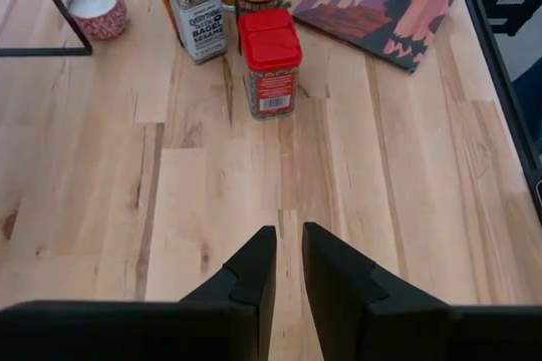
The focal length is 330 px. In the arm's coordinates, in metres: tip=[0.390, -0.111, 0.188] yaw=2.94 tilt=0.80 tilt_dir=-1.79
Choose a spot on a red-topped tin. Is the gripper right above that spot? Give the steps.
Red-topped tin: at (272, 50)
Going straight down, the gripper lands at: (271, 301)
Offset right in the picture ≈ 0.001 m
Offset up in the picture ≈ 0.191 m
Picture right, in the arm's axes = (cos(yaw), sin(yaw)) = (cos(2.94), sin(2.94)) = (-0.980, 0.200)
Picture up, in the arm's axes = (-sin(yaw), cos(yaw)) = (-0.200, -0.980)
Move = offset right × picture right + offset up × picture up = 0.001 × (-0.980, 0.200) + 0.191 × (-0.200, -0.980) = (-0.039, -0.187) m
New position = tip + move = (0.390, -0.111) + (-0.039, -0.187) = (0.351, -0.298) m
Distance to move = √((-0.039)² + (-0.187)²) = 0.191 m
Lined up (within 0.02 m)? 0.191 ≥ 0.02, so no
